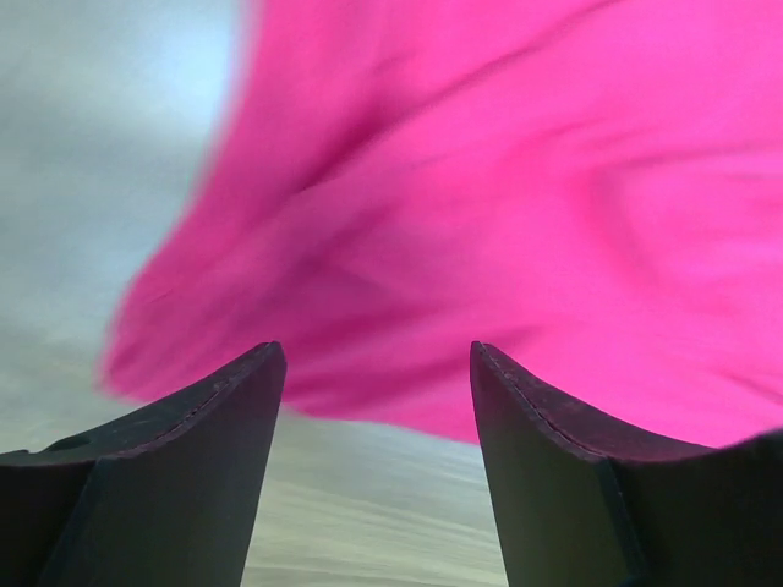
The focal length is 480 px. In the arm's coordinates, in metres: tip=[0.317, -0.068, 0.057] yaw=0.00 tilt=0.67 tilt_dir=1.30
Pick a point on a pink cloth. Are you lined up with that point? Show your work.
Pink cloth: at (545, 180)
Going straight down, the gripper lands at: (359, 317)
Offset right in the picture ≈ 0.073 m
Offset up in the picture ≈ 0.051 m
Picture right, in the arm's axes = (cos(yaw), sin(yaw)) = (cos(0.00), sin(0.00)) = (1.000, 0.000)
Picture up, in the arm's axes = (-sin(yaw), cos(yaw)) = (0.000, 1.000)
Move = offset right × picture right + offset up × picture up = 0.073 × (1.000, 0.000) + 0.051 × (0.000, 1.000) = (0.073, 0.051) m
Target = tip + move = (0.317, -0.068) + (0.073, 0.051) = (0.390, -0.017) m
Distance to move = √(0.073² + 0.051²) = 0.089 m
Lined up (within 0.02 m)? 0.089 ≥ 0.02, so no
